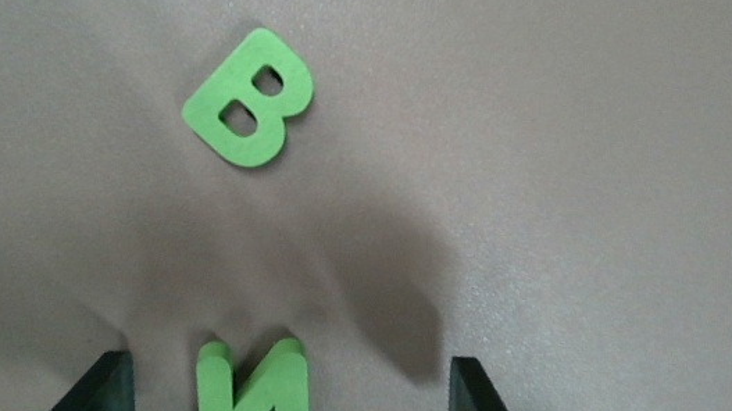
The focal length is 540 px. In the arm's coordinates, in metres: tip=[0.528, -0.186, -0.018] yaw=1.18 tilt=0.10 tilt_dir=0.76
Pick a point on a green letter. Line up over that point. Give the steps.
Green letter: pixel (277, 383)
Spot straight below the gripper: (292, 381)
Offset right in the picture ≈ -0.004 m
Offset up in the picture ≈ 0.009 m
Picture right, in the arm's axes = (cos(yaw), sin(yaw)) = (cos(1.18), sin(1.18)) = (0.381, 0.925)
Picture up, in the arm's axes = (-sin(yaw), cos(yaw)) = (-0.925, 0.381)
Move = offset right * picture right + offset up * picture up = -0.004 * (0.381, 0.925) + 0.009 * (-0.925, 0.381) = (-0.010, 0.000) m
Goal = tip + move = (0.528, -0.186) + (-0.010, 0.000) = (0.518, -0.186) m
Length of the move = sqrt((-0.010)^2 + 0.000^2) = 0.010 m
Lined up before the move (within 0.02 m)? 0.010 < 0.02, so yes
